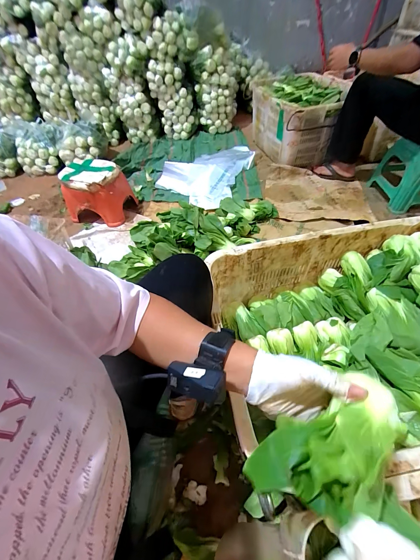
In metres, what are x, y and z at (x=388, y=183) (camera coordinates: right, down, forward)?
(0.934, -0.504, 1.286)

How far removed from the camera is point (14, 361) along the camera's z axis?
193mm

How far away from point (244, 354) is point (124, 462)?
0.183 metres

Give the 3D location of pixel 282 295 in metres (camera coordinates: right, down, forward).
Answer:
(0.213, 0.046, 0.717)

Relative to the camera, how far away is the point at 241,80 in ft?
6.965

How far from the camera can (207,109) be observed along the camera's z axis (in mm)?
1857

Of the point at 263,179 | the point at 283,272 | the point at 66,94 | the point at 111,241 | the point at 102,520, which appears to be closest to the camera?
the point at 102,520

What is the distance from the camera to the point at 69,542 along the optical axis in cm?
19.4

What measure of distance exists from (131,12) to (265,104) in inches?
40.40

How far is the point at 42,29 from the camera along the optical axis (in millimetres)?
1480

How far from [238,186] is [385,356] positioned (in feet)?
4.006

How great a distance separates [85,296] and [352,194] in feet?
4.909

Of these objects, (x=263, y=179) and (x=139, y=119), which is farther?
(x=139, y=119)

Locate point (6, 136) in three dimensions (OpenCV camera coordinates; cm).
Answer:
(-132.9, -93.9, 160.5)

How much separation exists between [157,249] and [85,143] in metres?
1.215

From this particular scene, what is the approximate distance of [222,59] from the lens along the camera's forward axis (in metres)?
1.616

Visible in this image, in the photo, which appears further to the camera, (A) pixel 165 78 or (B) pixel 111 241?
(A) pixel 165 78

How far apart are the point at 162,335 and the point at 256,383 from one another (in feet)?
0.447

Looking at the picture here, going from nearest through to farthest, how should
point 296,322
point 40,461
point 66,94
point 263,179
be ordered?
point 40,461 → point 296,322 → point 263,179 → point 66,94

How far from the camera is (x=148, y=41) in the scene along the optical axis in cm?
158.5

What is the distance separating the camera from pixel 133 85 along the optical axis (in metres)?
1.654

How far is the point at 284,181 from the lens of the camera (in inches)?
57.29

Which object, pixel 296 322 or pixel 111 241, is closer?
pixel 296 322
